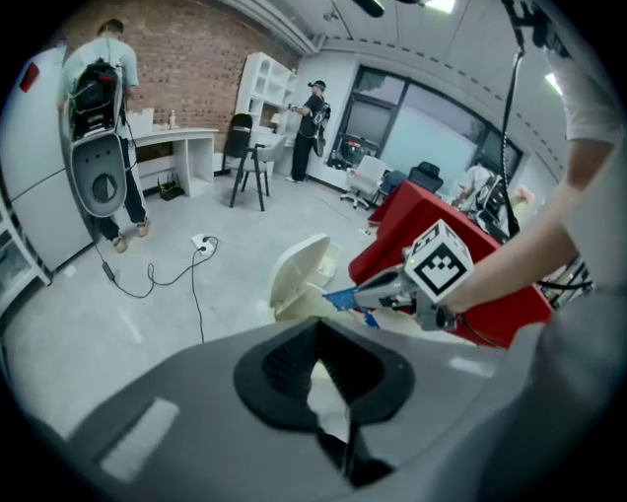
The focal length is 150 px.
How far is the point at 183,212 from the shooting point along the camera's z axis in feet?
3.80

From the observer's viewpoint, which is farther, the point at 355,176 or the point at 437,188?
the point at 355,176

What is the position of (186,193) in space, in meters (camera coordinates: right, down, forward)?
(-1.483, -0.653, 1.372)

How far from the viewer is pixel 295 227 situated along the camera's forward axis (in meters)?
1.47

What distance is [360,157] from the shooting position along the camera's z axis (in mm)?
2646

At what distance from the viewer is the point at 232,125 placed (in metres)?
1.61

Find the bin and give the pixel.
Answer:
(301, 276)

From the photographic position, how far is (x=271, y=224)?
1.40 m

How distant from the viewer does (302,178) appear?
251.3 centimetres

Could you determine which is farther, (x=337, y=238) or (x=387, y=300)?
(x=337, y=238)

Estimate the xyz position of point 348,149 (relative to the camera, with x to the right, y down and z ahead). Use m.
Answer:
(0.722, -2.106, 2.676)

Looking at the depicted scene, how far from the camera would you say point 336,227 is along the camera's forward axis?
5.610 ft

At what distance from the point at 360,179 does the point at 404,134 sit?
4.232ft

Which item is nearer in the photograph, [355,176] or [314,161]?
[355,176]

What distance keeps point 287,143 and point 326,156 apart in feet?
2.87

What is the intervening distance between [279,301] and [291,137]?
2867 mm

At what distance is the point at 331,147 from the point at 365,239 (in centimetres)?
216.9

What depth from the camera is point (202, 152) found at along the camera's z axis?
52.67 inches
